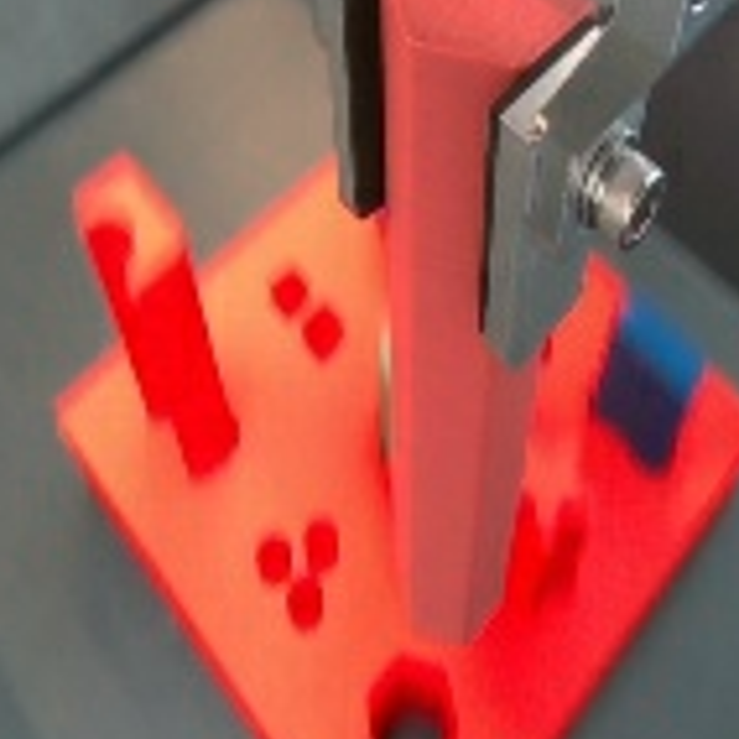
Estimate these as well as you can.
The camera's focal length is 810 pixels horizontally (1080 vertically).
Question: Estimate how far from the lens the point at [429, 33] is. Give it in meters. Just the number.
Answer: 0.126

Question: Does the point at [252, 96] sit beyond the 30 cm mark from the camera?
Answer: Yes

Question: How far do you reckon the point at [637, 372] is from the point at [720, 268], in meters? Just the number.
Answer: 0.160

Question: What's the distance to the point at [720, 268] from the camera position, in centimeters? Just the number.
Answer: 44.8

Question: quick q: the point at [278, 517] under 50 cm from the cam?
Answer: Yes

